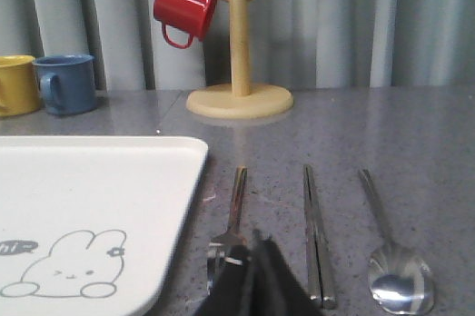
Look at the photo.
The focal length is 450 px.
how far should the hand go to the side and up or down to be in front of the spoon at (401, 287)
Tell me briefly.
About 85 mm right and 91 mm down.
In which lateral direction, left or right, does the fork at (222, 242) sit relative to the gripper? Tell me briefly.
From what I can see, left.
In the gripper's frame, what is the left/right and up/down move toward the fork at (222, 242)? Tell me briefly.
The gripper should go 20 mm left and 85 mm down.
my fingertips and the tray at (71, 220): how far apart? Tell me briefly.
Looks like 257 mm.
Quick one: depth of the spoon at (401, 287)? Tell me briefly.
About 257 mm from the camera.
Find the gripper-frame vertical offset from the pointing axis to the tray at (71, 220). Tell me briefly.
Move the gripper 92 mm down.
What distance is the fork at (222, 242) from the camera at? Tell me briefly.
It's 290 mm away.
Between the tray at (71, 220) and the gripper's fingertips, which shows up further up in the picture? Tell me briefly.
In the picture, the tray at (71, 220) appears further up.
